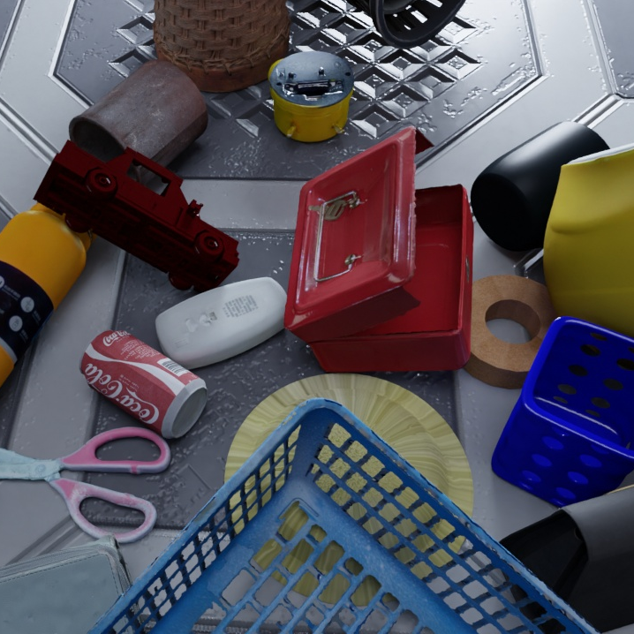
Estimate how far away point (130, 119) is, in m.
0.739
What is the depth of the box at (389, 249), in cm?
65.4
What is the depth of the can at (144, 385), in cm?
63.8
